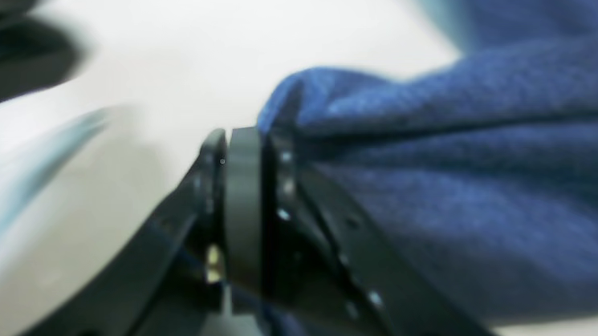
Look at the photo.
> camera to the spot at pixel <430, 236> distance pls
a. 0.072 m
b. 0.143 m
b
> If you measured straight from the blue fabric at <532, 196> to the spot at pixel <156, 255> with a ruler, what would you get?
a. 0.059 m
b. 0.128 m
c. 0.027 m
b
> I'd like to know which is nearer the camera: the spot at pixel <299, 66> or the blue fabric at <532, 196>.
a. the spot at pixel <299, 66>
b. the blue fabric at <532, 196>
b
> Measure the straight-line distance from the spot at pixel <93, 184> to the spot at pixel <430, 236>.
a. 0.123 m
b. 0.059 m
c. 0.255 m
a
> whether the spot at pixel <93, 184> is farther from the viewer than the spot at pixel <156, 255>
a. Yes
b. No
a
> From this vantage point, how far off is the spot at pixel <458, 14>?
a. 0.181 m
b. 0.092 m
a
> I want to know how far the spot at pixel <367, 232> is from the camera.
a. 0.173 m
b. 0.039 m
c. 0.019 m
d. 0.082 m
d
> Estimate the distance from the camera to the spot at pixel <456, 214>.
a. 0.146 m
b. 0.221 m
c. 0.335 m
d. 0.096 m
a
